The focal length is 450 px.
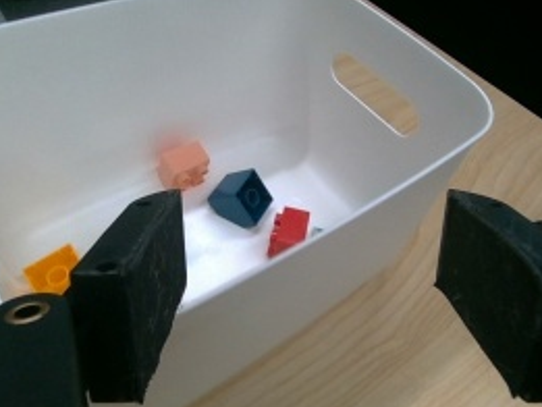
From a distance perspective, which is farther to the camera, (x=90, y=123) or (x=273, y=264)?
(x=90, y=123)

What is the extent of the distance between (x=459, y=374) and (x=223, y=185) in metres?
0.209

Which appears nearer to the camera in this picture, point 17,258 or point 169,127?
point 17,258

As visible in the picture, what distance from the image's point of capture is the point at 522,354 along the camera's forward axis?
7.3cm

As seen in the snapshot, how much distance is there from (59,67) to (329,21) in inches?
7.00

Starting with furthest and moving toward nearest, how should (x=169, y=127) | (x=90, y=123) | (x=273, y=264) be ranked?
(x=169, y=127)
(x=90, y=123)
(x=273, y=264)

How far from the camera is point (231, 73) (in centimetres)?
33.5

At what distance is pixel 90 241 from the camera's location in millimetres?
313

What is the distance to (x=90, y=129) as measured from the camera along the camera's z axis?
0.292 meters

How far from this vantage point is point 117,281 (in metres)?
0.069

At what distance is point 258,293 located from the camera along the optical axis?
6.94 inches

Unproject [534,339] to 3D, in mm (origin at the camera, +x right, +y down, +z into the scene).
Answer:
(41, 21, 70)

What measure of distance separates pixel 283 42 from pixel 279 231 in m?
0.142

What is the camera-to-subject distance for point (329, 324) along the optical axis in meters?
0.308

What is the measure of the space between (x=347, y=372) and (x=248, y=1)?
0.253 meters

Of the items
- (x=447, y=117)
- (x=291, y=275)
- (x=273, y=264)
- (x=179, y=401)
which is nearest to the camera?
(x=273, y=264)

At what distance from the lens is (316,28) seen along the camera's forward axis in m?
0.321

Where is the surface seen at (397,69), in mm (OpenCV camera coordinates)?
(81, -85, 286)

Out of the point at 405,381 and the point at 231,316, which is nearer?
the point at 231,316

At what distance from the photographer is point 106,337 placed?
0.072m

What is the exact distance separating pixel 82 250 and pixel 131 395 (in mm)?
258

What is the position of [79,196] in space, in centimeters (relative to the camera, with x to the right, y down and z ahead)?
(-13.7, -0.5, 32.1)

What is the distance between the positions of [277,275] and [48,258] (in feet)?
0.577
